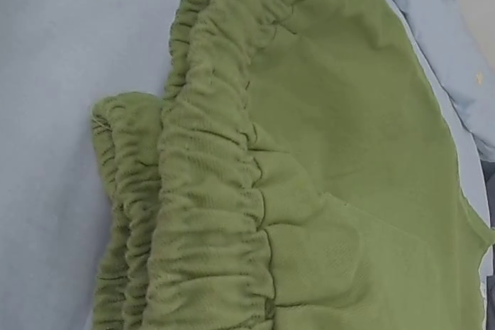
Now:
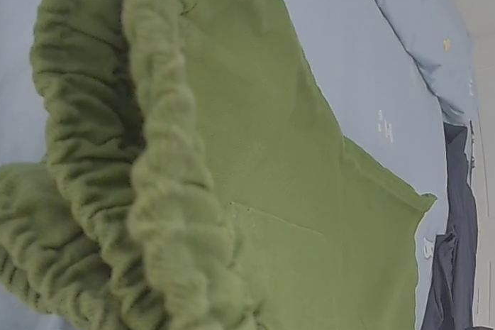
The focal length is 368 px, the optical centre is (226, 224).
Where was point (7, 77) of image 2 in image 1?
[50, 32]
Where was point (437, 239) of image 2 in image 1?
[488, 280]
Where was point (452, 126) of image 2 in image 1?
[488, 163]
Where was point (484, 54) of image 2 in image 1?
out of view
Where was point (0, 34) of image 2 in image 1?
out of view
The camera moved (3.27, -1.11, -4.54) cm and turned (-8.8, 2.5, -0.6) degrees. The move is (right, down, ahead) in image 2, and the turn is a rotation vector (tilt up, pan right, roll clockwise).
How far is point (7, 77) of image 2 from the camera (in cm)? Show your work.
In image 1: (50, 32)
Lens distortion: too large to triangulate
Estimated depth ≈ 12.6 cm
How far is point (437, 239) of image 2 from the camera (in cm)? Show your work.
In image 1: (488, 280)
Lens distortion: too large to triangulate
Estimated depth ≈ 57.0 cm
